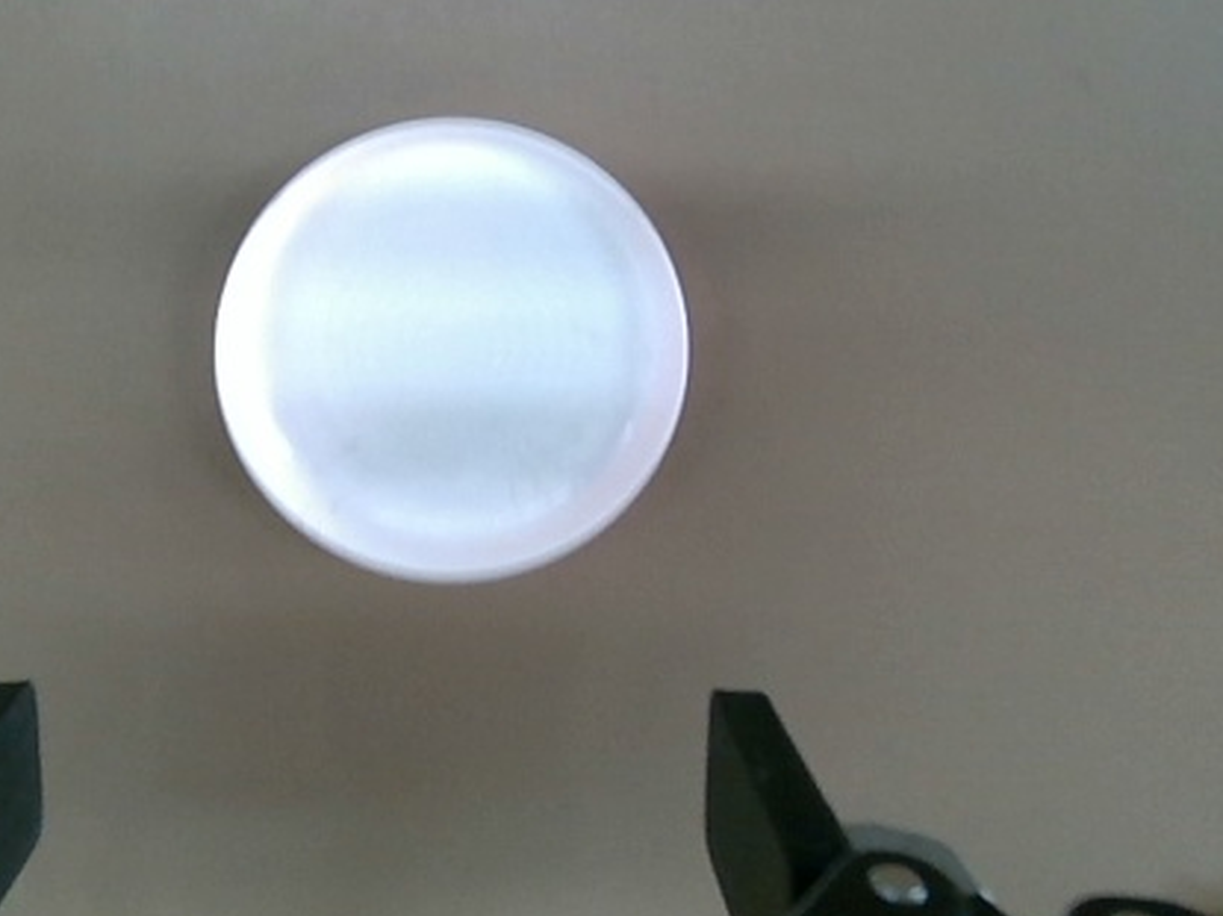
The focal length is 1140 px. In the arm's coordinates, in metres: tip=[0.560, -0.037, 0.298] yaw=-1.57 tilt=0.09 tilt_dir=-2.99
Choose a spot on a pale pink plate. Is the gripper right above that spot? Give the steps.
Pale pink plate: at (452, 346)
Going straight down, the gripper lands at: (413, 300)
Offset right in the picture ≈ 0.015 m
Offset up in the picture ≈ -0.019 m
Picture right, in the arm's axes = (cos(yaw), sin(yaw)) = (cos(-1.57), sin(-1.57)) = (0.001, -1.000)
Picture up, in the arm's axes = (-sin(yaw), cos(yaw)) = (1.000, 0.001)
Move = offset right × picture right + offset up × picture up = 0.015 × (0.001, -1.000) + (-0.019) × (1.000, 0.001) = (-0.019, -0.015) m
Target = tip + move = (0.560, -0.037) + (-0.019, -0.015) = (0.541, -0.052) m
Distance to move = √((-0.019)² + (-0.015)²) = 0.024 m
Lined up (within 0.02 m)? 0.024 ≥ 0.02, so no
